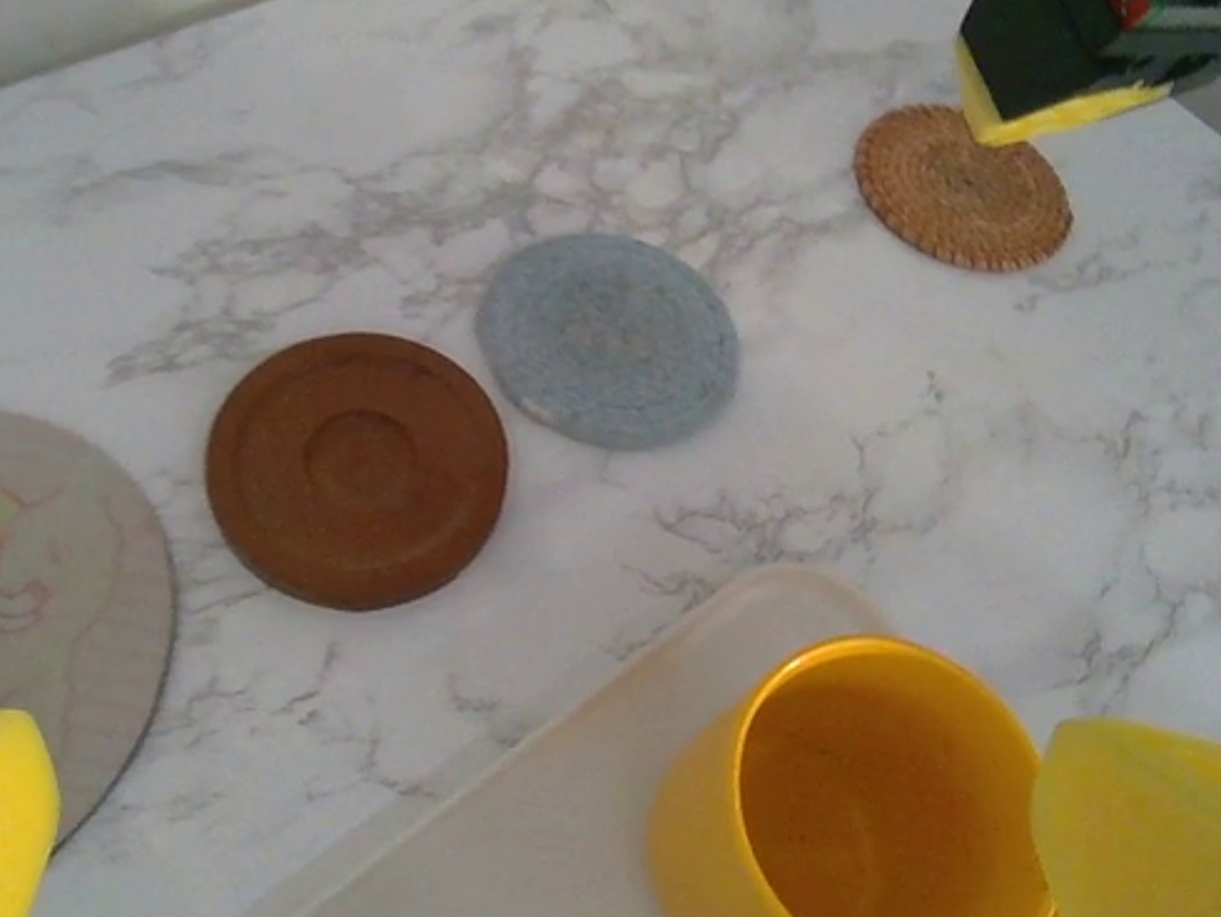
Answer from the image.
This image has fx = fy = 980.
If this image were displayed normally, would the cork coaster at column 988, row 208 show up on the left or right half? right
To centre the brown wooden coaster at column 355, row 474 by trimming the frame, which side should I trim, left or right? right
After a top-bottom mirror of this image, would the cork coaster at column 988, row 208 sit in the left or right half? right
